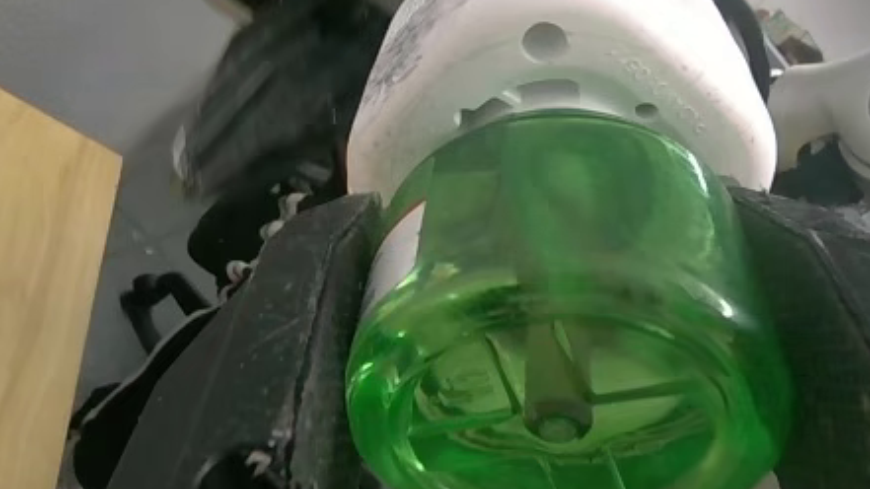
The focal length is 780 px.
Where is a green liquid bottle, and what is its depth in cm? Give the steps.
Location: (571, 377)
Edge pixels: (360, 328), (768, 328)
Size in the image = 768 - 360 = 408 px
True size ≈ 3.8 cm
Depth = focal length * true size / size in the image = 780 * 3.8 / 408 = 7.3 cm
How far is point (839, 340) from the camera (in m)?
0.066
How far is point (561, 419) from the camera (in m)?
0.072
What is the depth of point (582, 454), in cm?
8.0
